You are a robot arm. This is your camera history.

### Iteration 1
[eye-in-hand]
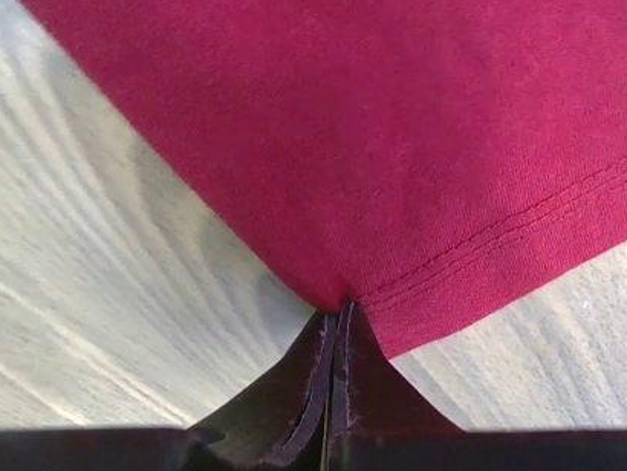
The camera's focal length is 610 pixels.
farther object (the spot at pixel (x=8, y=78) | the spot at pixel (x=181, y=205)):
The spot at pixel (x=181, y=205).
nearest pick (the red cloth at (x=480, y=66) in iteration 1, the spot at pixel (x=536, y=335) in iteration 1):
The red cloth at (x=480, y=66) in iteration 1.
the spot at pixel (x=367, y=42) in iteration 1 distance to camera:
11.2 cm.

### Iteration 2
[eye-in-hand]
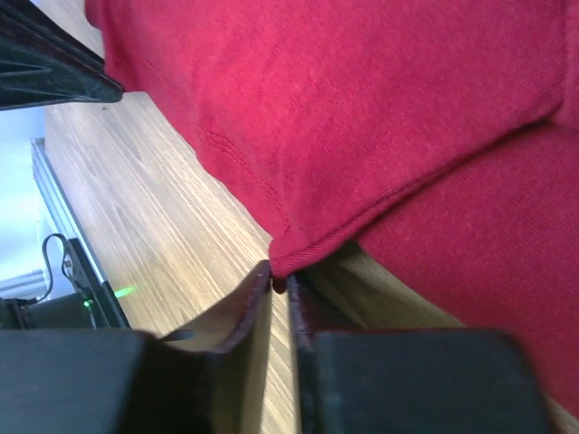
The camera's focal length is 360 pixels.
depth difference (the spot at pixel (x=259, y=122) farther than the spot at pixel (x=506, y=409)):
9.1 cm.
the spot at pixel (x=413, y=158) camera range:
8.2 cm.
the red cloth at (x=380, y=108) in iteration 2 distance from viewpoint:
8.7 cm.
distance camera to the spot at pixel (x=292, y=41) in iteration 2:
10.4 cm.
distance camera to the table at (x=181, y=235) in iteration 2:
22.3 cm.
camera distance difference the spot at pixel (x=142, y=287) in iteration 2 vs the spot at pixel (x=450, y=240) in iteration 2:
21.5 cm.
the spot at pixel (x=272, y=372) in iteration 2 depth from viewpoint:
17.7 cm.
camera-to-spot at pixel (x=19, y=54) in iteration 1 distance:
10.4 cm.
